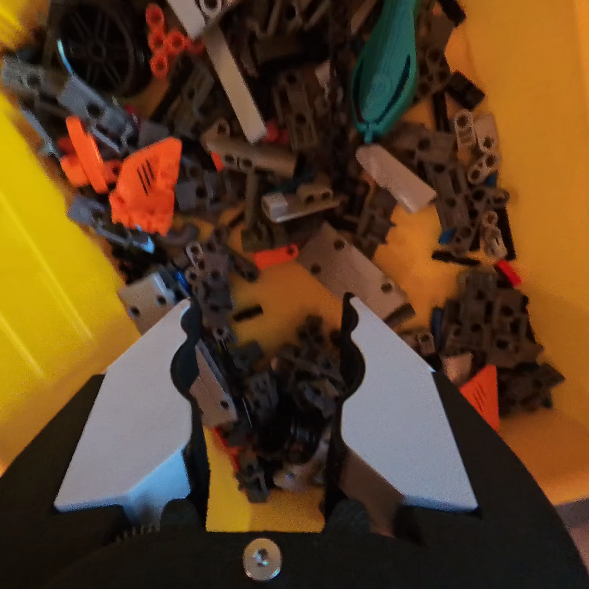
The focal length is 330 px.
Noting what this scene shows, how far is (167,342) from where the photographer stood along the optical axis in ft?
0.33

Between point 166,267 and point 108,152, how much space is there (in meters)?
0.05

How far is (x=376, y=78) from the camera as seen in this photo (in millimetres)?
140

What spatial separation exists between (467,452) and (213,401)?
5.18 inches

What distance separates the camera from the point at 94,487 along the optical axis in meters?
0.06

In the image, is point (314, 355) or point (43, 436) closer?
point (43, 436)

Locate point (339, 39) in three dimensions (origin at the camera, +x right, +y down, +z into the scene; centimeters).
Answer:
(1.5, -9.2, 13.4)

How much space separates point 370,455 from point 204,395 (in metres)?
0.12

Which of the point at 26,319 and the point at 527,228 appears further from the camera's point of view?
the point at 527,228

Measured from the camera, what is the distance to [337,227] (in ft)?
0.55

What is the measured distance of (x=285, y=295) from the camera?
17.6 centimetres

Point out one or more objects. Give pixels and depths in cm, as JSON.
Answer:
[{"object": "orange triangular panel", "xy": [144, 185], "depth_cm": 14.7}, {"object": "grey beam", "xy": [352, 275], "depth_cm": 16.6}, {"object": "black wheel", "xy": [100, 46], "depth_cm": 13.3}]

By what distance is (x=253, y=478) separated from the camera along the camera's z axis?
0.18 m

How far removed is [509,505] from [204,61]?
17.4 centimetres

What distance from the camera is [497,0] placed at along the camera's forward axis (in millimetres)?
136

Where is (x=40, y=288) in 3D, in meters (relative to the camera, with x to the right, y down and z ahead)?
(-0.094, -0.001, 0.116)

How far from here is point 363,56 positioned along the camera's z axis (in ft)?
0.47
